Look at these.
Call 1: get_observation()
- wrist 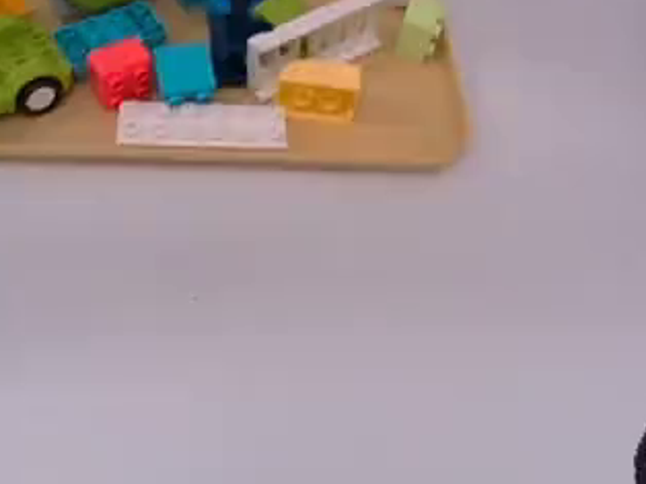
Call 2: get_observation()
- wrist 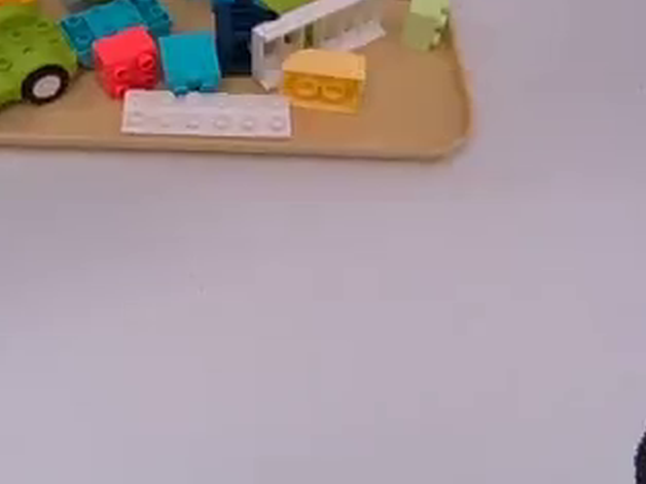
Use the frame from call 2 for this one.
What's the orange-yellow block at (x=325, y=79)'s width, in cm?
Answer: It measures about 4.8 centimeters.
